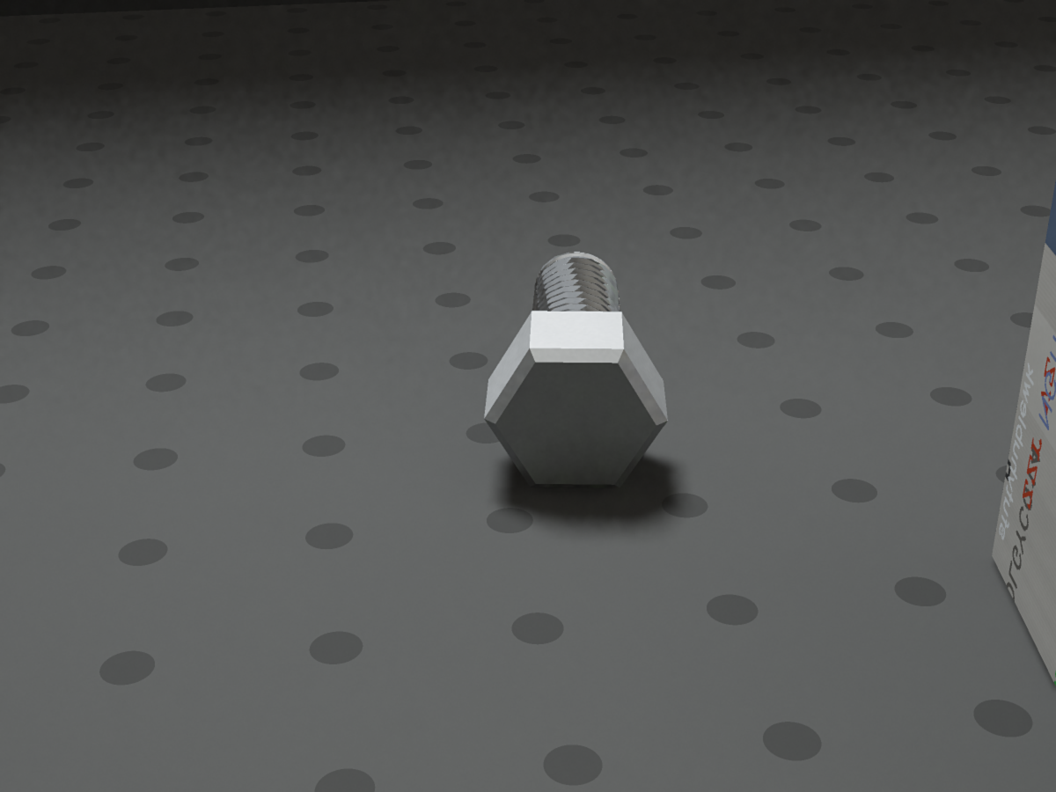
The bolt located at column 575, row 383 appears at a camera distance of 229 millimetres.
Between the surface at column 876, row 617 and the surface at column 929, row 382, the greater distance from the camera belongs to the surface at column 929, row 382.
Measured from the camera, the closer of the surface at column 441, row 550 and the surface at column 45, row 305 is the surface at column 441, row 550.
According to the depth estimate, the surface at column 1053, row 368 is 195 millimetres from the camera.
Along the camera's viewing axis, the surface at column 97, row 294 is 308 millimetres out.
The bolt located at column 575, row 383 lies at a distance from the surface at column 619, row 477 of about 18 millimetres.
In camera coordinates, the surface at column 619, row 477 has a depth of 237 millimetres.
